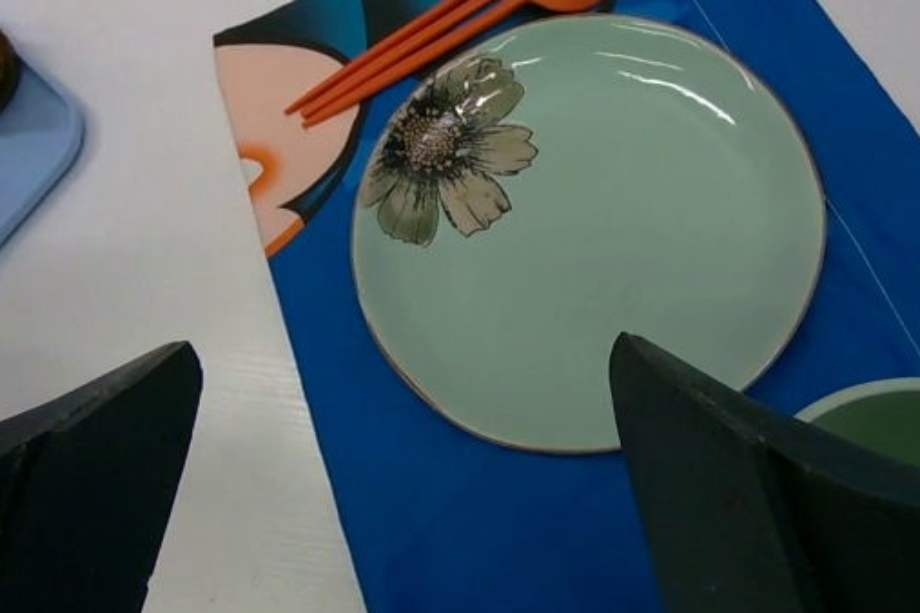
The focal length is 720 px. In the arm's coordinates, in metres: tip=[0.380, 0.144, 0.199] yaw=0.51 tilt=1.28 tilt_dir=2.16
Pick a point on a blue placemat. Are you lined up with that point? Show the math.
Blue placemat: at (443, 584)
Spot straight below the gripper: (524, 451)
Offset right in the picture ≈ -0.040 m
Offset up in the picture ≈ -0.049 m
Picture right, in the arm's axes = (cos(yaw), sin(yaw)) = (cos(0.51), sin(0.51)) = (0.873, 0.488)
Picture up, in the arm's axes = (-sin(yaw), cos(yaw)) = (-0.488, 0.873)
Move = offset right × picture right + offset up × picture up = -0.040 × (0.873, 0.488) + (-0.049) × (-0.488, 0.873) = (-0.011, -0.062) m
New position = tip + move = (0.380, 0.144) + (-0.011, -0.062) = (0.369, 0.082) m
Distance to move = √((-0.011)² + (-0.062)²) = 0.063 m
Lined up (within 0.02 m)? 0.063 ≥ 0.02, so no
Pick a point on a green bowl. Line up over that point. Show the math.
Green bowl: at (915, 430)
Spot straight below the gripper: (524, 451)
Offset right in the picture ≈ 0.113 m
Offset up in the picture ≈ -0.011 m (measured in the arm's xy plane; from this camera angle, the point appears above the landing spot)
Picture right, in the arm's axes = (cos(yaw), sin(yaw)) = (cos(0.51), sin(0.51)) = (0.873, 0.488)
Picture up, in the arm's axes = (-sin(yaw), cos(yaw)) = (-0.488, 0.873)
Move = offset right × picture right + offset up × picture up = 0.113 × (0.873, 0.488) + (-0.011) × (-0.488, 0.873) = (0.104, 0.046) m
New position = tip + move = (0.380, 0.144) + (0.104, 0.046) = (0.484, 0.190) m
Distance to move = √(0.104² + 0.046²) = 0.114 m
Lined up before the move (within 0.02 m)? 0.114 ≥ 0.02, so no
